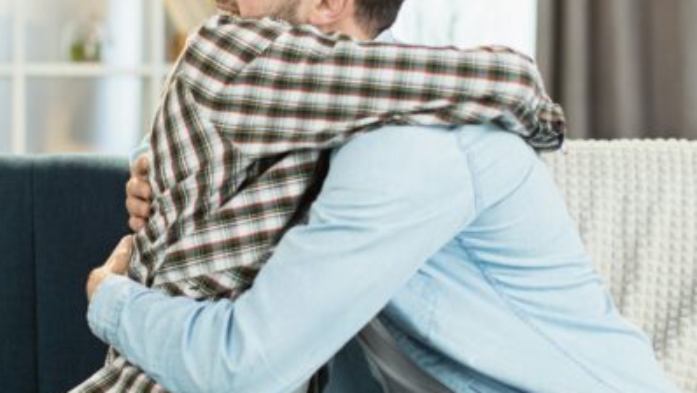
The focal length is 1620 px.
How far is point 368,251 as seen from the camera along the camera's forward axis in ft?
4.58

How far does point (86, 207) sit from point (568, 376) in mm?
832

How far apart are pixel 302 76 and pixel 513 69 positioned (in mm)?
187

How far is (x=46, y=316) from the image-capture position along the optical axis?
209 centimetres

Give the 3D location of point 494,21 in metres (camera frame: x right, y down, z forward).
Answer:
(0.44, -0.52, 4.88)

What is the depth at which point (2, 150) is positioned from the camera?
4843 mm

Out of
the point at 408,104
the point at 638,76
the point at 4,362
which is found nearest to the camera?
the point at 408,104

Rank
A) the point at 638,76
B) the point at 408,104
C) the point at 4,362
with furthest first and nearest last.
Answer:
the point at 638,76 → the point at 4,362 → the point at 408,104

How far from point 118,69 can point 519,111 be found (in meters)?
3.10

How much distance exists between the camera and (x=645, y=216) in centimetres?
209

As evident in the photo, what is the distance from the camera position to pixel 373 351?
5.27ft

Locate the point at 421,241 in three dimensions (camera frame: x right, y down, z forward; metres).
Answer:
(0.06, 0.04, 1.42)

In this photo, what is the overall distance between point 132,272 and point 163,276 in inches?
2.8

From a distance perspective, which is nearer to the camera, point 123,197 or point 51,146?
point 123,197

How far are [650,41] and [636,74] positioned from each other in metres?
0.10

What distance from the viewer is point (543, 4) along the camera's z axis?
4.72 m

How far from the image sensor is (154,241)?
1.55m

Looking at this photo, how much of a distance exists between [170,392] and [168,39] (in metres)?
3.22

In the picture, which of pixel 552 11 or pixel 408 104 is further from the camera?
pixel 552 11

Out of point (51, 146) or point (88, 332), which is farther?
point (51, 146)

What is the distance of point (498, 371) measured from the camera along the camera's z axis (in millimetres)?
1488

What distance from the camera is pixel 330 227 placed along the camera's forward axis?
1396 mm

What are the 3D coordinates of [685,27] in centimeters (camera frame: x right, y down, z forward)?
(95, -48, 464)
